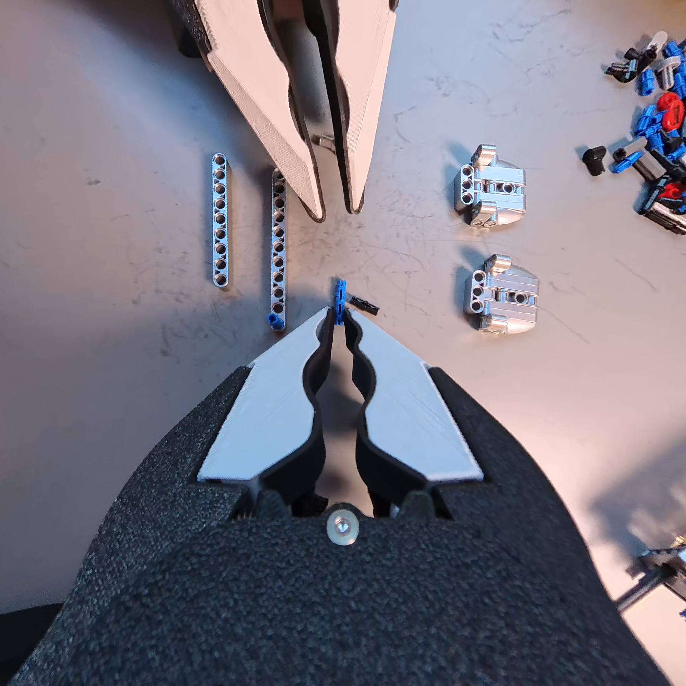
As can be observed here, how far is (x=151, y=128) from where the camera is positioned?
0.157 meters

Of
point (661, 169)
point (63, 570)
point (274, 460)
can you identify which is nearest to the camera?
point (274, 460)

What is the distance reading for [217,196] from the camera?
14.8 centimetres

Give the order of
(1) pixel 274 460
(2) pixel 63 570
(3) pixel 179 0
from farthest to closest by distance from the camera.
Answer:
(2) pixel 63 570
(3) pixel 179 0
(1) pixel 274 460

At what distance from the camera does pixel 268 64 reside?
10.0 cm

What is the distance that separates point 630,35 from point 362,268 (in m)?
0.236

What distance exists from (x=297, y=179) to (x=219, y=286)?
6.3cm

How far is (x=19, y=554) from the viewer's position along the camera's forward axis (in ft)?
0.436

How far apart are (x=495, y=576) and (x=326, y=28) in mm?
157

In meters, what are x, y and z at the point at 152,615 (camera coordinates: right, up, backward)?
(-0.028, -0.040, -0.042)

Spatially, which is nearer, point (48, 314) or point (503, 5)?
point (48, 314)

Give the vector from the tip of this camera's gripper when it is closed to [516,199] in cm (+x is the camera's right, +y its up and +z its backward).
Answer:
(9.7, 6.5, -0.8)

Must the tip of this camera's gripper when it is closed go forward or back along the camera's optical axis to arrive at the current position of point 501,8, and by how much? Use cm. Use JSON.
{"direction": "forward", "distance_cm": 2.8}

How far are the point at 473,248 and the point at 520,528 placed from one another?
0.146 m

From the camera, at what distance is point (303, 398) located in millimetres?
84

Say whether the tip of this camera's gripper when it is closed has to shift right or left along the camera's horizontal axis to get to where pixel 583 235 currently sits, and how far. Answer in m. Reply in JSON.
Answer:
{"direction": "right", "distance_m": 0.142}

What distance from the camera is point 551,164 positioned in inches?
6.79

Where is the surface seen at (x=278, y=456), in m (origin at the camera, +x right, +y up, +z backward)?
(-0.015, -0.027, -0.068)

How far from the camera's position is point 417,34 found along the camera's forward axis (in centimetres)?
17.5

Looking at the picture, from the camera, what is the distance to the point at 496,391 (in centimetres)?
15.7

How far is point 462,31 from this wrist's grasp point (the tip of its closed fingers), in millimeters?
193

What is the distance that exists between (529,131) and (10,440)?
1.063 feet

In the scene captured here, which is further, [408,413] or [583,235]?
[583,235]

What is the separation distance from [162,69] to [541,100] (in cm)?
22.3

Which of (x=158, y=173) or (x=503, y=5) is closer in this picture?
(x=158, y=173)

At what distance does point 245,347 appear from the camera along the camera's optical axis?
150 mm

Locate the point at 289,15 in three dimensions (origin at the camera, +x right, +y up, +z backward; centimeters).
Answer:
(-2.8, 17.0, -14.9)
